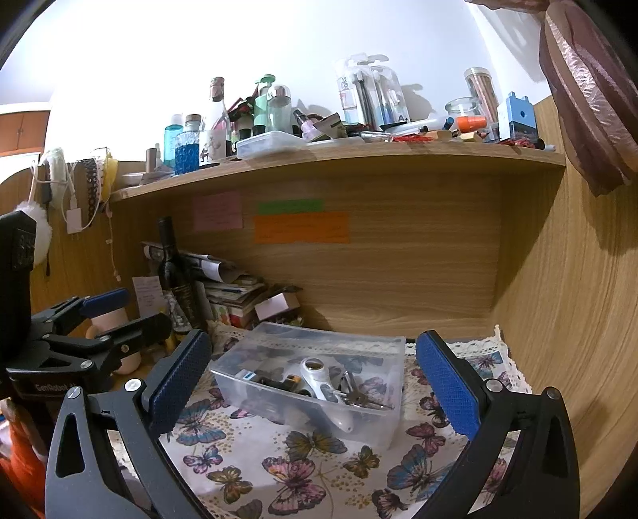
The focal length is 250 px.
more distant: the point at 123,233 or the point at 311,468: the point at 123,233
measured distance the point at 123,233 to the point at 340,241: 48.0 centimetres
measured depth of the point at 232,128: 41.1 centimetres
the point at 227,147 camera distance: 33.2 centimetres
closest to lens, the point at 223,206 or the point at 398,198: the point at 398,198
